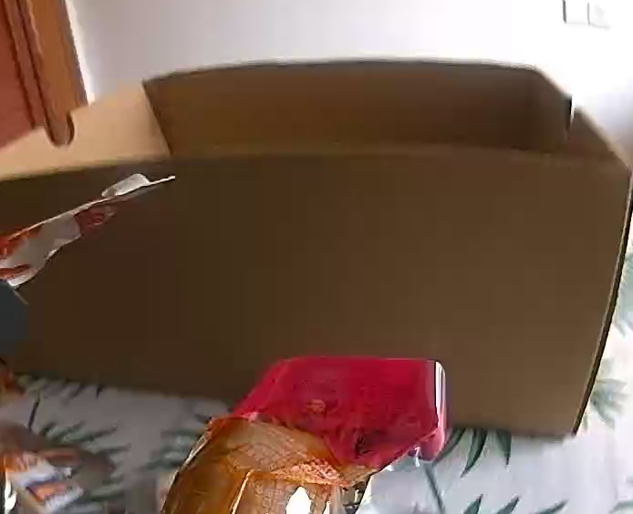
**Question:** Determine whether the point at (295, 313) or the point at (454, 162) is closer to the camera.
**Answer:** The point at (454, 162)

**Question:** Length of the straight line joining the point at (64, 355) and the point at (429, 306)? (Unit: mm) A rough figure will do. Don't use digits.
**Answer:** One hundred eighty-six millimetres

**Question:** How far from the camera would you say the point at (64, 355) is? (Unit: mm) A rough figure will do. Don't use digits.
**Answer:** Two hundred sixty-eight millimetres

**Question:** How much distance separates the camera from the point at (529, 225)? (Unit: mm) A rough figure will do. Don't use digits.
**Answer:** One hundred eighty-two millimetres

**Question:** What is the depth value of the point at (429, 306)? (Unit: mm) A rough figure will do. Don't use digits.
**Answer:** Two hundred seven millimetres

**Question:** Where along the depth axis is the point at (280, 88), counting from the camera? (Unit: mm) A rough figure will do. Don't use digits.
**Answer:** Four hundred twelve millimetres

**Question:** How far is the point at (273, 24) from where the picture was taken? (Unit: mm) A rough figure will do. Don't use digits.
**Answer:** One thousand nine hundred seventy millimetres

